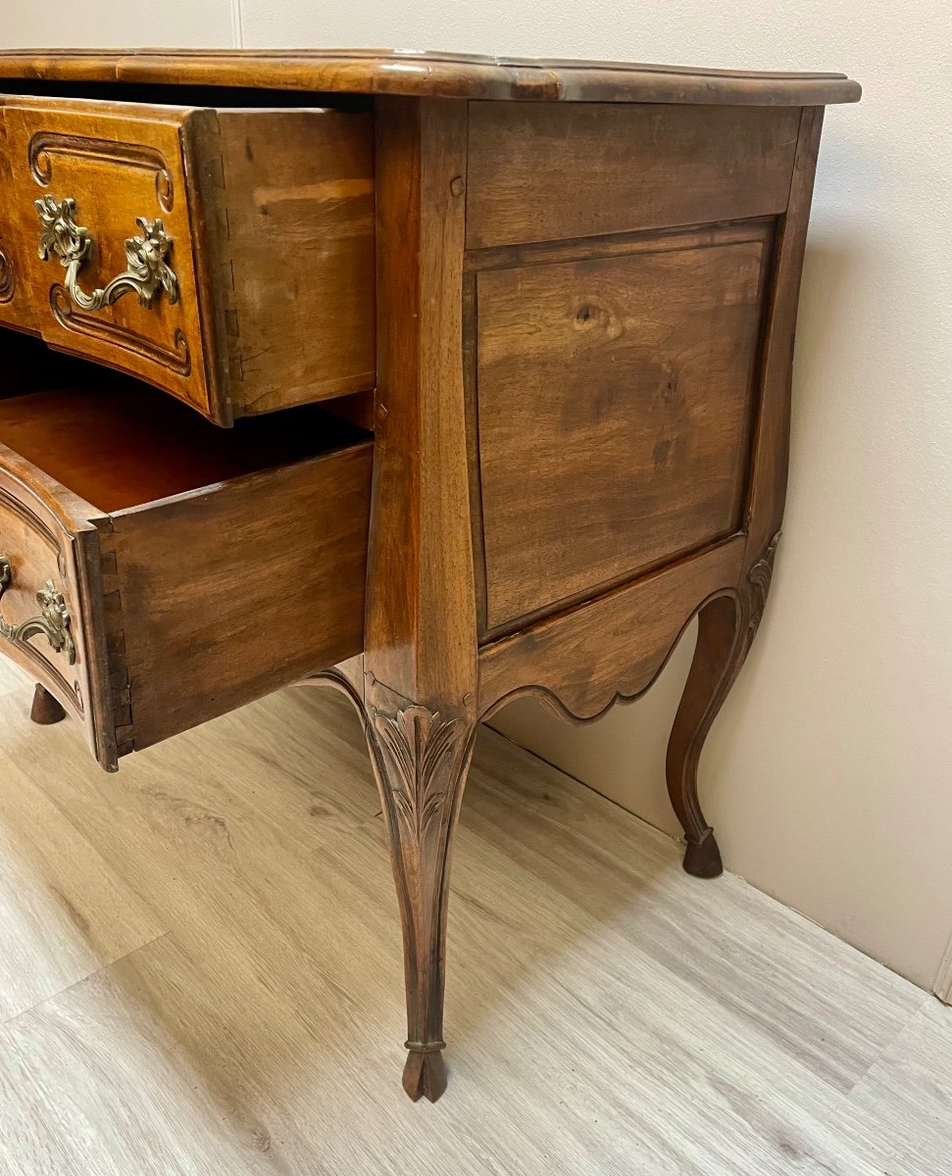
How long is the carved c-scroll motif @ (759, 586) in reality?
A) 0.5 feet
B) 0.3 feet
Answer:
A) 0.5 feet
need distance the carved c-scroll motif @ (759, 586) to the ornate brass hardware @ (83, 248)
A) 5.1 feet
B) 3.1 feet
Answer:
B) 3.1 feet
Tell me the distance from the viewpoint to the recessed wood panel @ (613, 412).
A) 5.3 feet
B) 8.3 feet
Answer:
A) 5.3 feet
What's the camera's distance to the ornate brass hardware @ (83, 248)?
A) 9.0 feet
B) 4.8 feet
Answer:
B) 4.8 feet
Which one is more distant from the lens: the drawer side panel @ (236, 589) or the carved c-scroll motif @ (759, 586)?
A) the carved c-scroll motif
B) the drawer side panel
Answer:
A) the carved c-scroll motif
